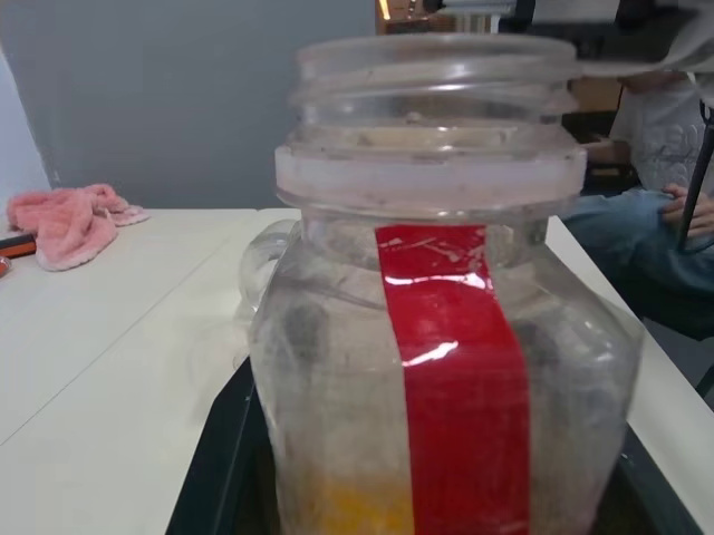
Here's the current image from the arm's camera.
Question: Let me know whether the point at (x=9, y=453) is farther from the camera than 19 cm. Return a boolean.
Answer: True

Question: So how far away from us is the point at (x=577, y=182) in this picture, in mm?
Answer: Approximately 72 mm.

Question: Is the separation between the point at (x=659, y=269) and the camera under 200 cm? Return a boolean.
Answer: True

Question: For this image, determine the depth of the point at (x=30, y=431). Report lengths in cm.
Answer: Approximately 26.3 cm.

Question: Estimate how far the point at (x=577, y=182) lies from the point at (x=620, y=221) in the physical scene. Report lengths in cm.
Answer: Approximately 103.1 cm.

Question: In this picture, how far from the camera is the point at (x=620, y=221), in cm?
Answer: Approximately 95.6 cm.

